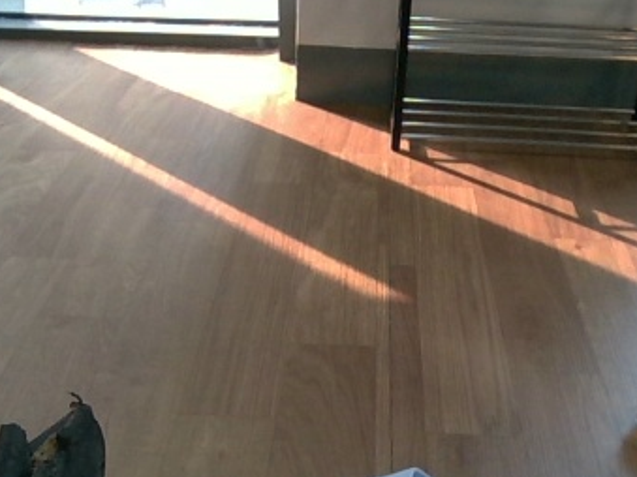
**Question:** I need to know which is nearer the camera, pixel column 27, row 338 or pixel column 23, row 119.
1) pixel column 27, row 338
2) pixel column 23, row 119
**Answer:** 1

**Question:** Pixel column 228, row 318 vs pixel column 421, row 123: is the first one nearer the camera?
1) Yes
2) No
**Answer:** 1

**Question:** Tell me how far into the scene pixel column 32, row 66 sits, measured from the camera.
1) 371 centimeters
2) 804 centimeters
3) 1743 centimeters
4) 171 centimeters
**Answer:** 4

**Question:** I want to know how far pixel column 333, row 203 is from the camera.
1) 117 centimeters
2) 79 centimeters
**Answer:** 1

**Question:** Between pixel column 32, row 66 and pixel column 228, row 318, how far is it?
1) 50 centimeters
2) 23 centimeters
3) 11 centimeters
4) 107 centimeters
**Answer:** 4

